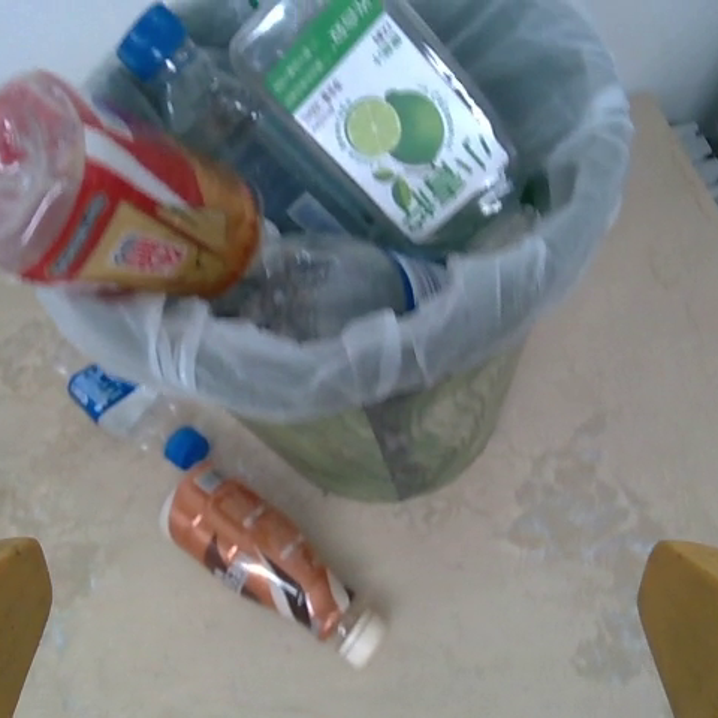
Q1. The brown bottle located at (261, 561) sits on which side of the fingers, left or right?
A1. left

Q2. fingertips to the brown bottle located at (261, 561), forward component along the tool axis only? (Unit: cm) A rough figure will do. Say it as you would aloud.
A2. twenty centimetres

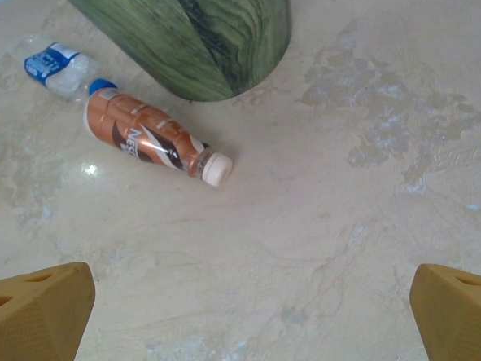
Q3. The brown bottle located at (150, 141) sits on which side of the fingers, left or right?
A3. left

Q4. fingertips to the brown bottle located at (150, 141), forward component along the tool axis only? (Unit: cm) A rough figure will do. Say it as you would aloud.
A4. twenty-two centimetres

